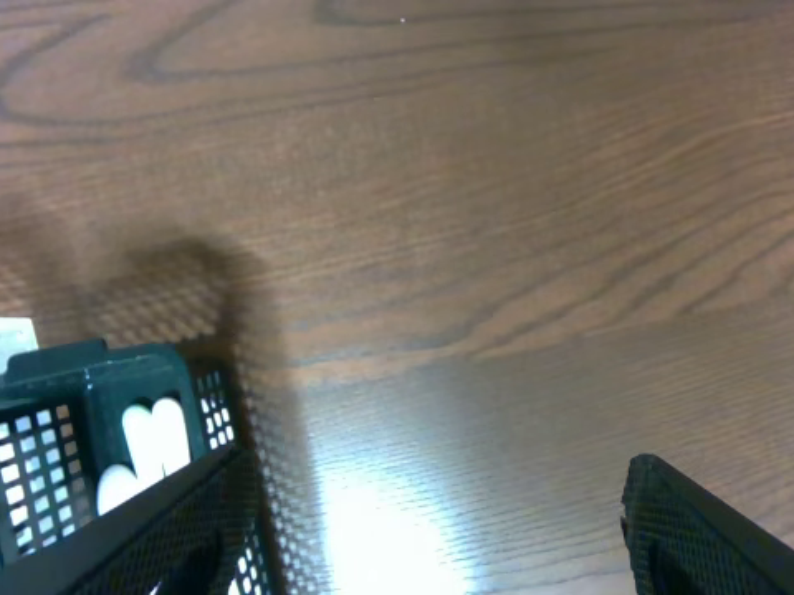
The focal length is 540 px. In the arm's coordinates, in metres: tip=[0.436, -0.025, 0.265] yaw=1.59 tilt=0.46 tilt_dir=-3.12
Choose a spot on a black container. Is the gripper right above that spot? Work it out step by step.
Black container: at (37, 414)
Where the gripper would land: (437, 360)
Error right in the image ≈ -0.248 m
Error up in the image ≈ -0.032 m
Image right, in the arm's axes = (cos(yaw), sin(yaw)) = (cos(1.59), sin(1.59)) = (-0.019, 1.000)
Image up, in the arm's axes = (-sin(yaw), cos(yaw)) = (-1.000, -0.019)
Move = error right × image right + error up × image up = -0.248 × (-0.019, 1.000) + (-0.032) × (-1.000, -0.019) = (0.037, -0.247) m
Goal = tip + move = (0.436, -0.025) + (0.037, -0.247) = (0.473, -0.272) m
Distance to move = √(0.037² + (-0.247)²) = 0.250 m
Lined up (within 0.02 m)? 0.250 ≥ 0.02, so no
